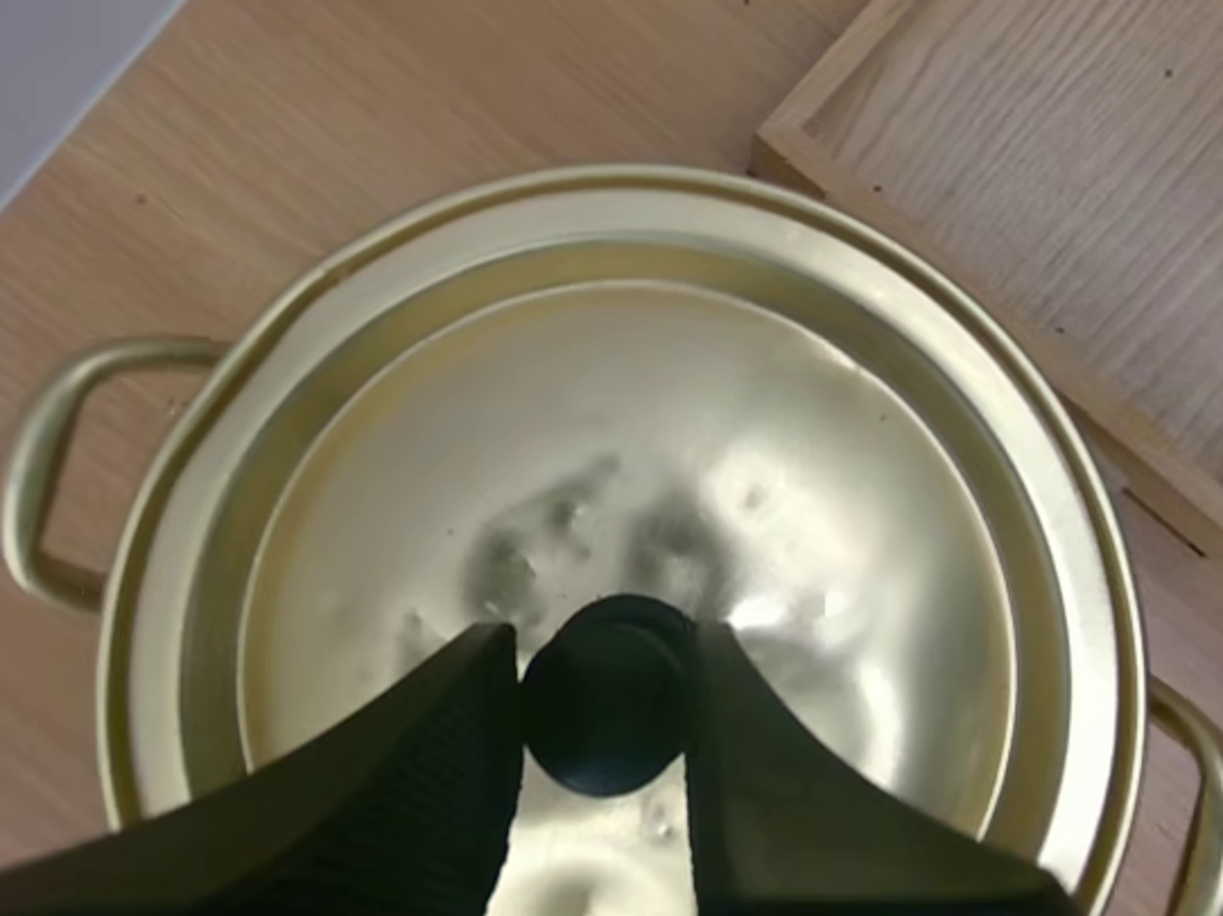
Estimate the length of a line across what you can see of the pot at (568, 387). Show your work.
Physical size ≈ 18.7 cm
Opposite edges: (16, 436), (1138, 616)
Size in pixels = √((1138 - 16)² + (616 - 436)²) = 1136 px
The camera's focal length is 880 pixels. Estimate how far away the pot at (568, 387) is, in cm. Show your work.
Distance = focal length × physical size / size in pixels = 880 × 18.7 / 1136 = 14.5 cm
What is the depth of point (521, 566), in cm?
14.7
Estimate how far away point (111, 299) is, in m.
0.23
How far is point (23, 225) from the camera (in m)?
0.23
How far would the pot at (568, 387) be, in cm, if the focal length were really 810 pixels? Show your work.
Distance = focal length × physical size / size in pixels = 810 × 18.7 / 1136 = 13.3 cm
